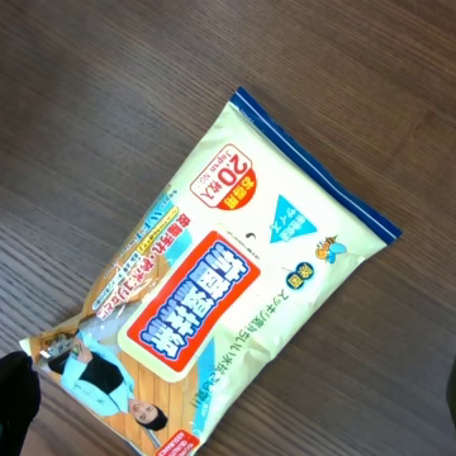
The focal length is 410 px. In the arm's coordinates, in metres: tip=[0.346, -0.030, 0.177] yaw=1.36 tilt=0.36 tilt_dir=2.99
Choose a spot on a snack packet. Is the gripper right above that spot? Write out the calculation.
Snack packet: pixel (256, 234)
Going straight down, the gripper lands at: (247, 258)
Gap right in the image ≈ 0.005 m
Gap up in the image ≈ 0.014 m
Image right, in the arm's axes = (cos(yaw), sin(yaw)) = (cos(1.36), sin(1.36)) = (0.209, 0.978)
Image up, in the arm's axes = (-sin(yaw), cos(yaw)) = (-0.978, 0.209)
Move = gap right * image right + gap up * image up = 0.005 * (0.209, 0.978) + 0.014 * (-0.978, 0.209) = (-0.013, 0.008) m
Goal = tip + move = (0.346, -0.030) + (-0.013, 0.008) = (0.333, -0.022) m
Distance to move = sqrt((-0.013)^2 + 0.008^2) = 0.015 m
Lined up (within 0.02 m)? 0.015 < 0.02, so yes
